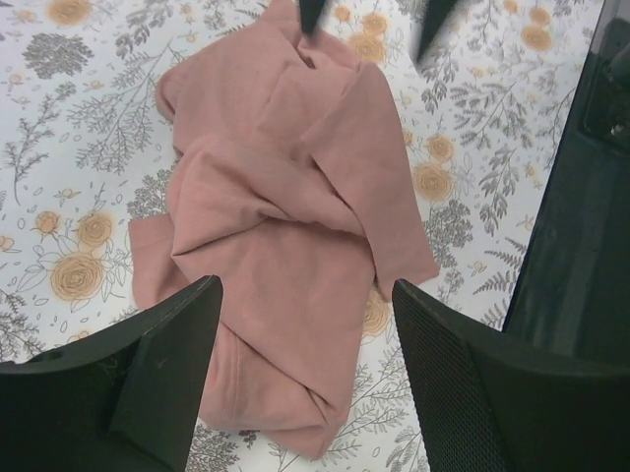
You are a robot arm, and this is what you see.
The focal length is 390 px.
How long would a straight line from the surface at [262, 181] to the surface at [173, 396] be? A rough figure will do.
192 mm.
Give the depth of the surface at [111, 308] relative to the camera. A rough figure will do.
302 mm.
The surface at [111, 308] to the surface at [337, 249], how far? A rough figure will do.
184 mm.
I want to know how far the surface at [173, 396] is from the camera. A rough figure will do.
102 mm.
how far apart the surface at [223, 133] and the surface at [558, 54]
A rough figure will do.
421 mm.
